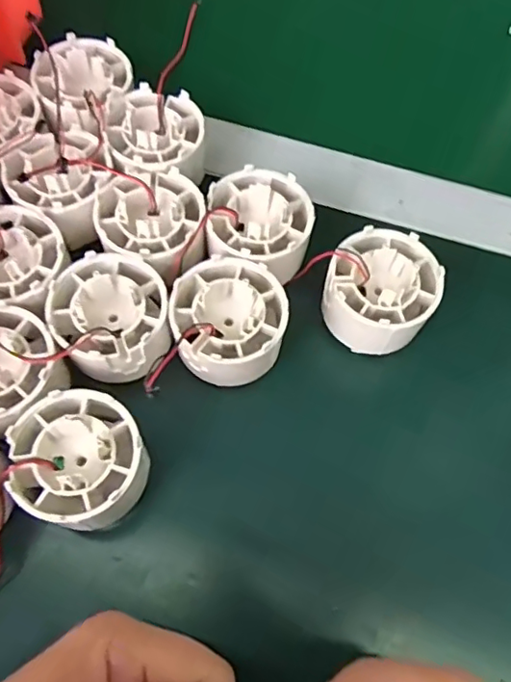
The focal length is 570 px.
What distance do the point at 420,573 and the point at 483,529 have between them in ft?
0.125

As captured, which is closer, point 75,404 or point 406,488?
point 75,404

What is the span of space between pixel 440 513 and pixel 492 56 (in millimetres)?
610

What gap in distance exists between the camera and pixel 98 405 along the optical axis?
0.787ft

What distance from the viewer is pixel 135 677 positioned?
16.6 centimetres

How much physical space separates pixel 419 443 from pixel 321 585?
85 mm

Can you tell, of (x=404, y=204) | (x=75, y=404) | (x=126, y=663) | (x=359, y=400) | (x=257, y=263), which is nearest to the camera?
(x=126, y=663)

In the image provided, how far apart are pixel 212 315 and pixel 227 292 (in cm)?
1.3

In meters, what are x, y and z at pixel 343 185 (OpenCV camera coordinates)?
(0.050, -0.088, 0.328)

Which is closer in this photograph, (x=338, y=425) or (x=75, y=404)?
(x=75, y=404)

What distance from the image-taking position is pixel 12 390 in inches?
9.28

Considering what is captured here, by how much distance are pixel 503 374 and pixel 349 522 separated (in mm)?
110

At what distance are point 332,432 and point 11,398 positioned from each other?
14.9 cm

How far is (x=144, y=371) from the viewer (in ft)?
0.870

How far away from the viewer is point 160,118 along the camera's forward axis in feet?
1.008

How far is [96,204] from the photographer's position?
0.899 feet

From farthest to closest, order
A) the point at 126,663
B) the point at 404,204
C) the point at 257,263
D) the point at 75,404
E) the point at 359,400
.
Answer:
the point at 404,204, the point at 359,400, the point at 257,263, the point at 75,404, the point at 126,663

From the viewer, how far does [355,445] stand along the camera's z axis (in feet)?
0.934

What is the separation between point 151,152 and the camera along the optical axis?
0.291m

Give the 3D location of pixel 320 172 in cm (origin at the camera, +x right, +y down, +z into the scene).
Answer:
(3.7, -9.5, 32.9)

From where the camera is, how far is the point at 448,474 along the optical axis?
11.17 inches

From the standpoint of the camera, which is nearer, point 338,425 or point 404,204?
point 338,425

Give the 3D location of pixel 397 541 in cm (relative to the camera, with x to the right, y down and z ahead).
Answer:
(7.1, 9.9, 27.9)
